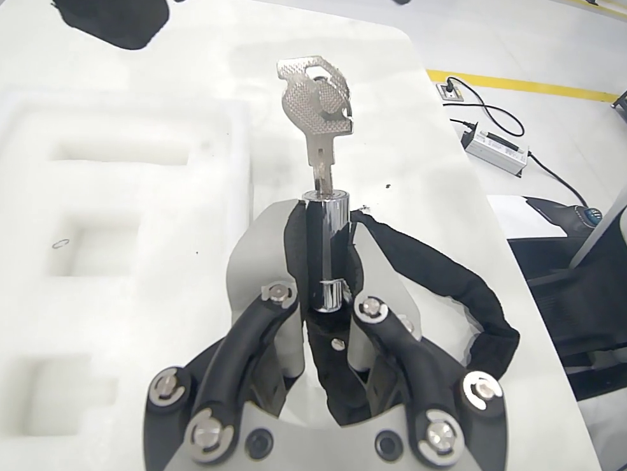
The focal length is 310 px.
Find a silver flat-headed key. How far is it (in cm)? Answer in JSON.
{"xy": [316, 94], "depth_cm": 9.9}
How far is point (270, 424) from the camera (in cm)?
6.1
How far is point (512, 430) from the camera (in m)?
0.221
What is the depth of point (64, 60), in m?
0.321
